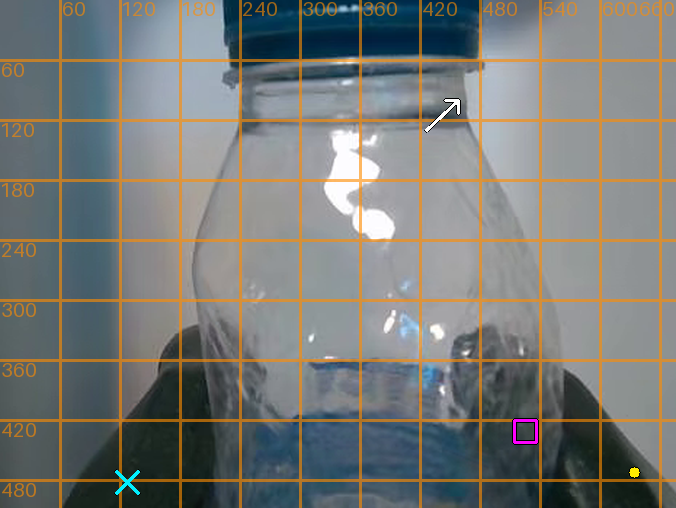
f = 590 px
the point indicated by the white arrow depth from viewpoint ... 7.1 centimeters
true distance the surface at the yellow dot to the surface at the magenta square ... 1.2 centimeters
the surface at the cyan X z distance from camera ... 5.9 centimeters
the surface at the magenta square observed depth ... 6.3 centimeters
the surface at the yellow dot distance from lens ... 6.2 centimeters
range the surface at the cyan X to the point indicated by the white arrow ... 5.6 centimeters
